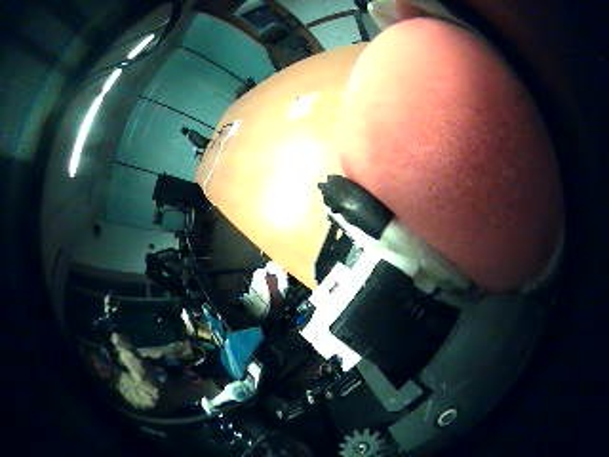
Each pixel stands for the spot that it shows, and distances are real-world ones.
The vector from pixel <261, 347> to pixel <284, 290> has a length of 64 centimeters.
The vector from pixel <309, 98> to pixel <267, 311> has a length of 140 centimeters.
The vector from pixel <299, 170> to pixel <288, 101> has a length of 54 centimeters.
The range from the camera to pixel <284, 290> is 104 centimeters.
